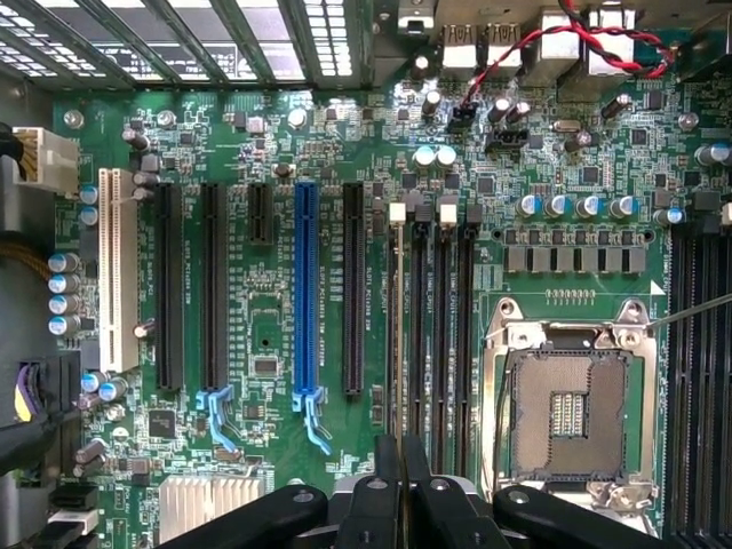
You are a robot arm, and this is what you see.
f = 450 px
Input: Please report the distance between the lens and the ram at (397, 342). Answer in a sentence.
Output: It's 19.7 cm away.
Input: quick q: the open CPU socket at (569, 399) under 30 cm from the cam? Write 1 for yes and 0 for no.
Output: 1
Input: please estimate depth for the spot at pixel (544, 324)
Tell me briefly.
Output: Somewhere near 19.7 cm.
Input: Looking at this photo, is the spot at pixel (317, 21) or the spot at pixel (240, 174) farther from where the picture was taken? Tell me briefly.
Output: Farther: the spot at pixel (240, 174)
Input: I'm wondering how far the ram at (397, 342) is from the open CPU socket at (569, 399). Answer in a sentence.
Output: It's about 8.1 cm.
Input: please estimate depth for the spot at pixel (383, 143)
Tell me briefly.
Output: 19.9 cm.
